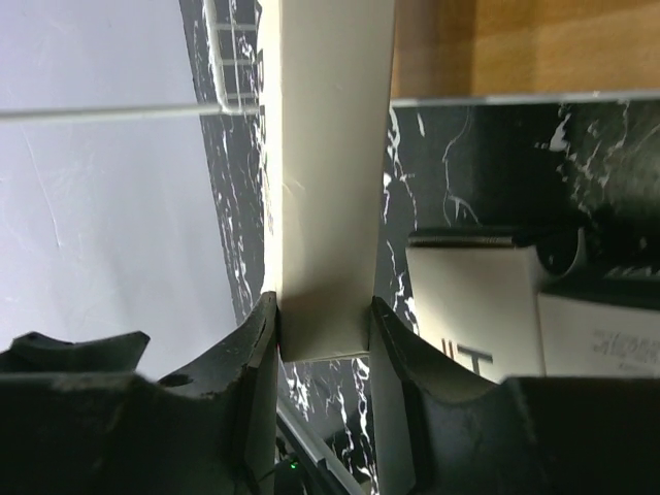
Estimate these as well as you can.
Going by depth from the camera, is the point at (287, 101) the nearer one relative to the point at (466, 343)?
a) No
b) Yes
b
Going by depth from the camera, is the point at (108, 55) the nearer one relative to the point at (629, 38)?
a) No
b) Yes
a
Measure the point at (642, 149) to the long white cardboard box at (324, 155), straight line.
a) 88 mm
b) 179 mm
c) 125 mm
a
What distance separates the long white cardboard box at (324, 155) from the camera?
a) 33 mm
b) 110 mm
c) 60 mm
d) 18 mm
b
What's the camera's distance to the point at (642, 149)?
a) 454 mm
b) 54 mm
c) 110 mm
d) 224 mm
c
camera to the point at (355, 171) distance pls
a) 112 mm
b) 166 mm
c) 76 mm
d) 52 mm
a
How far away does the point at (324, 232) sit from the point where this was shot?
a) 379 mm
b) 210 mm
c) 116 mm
c
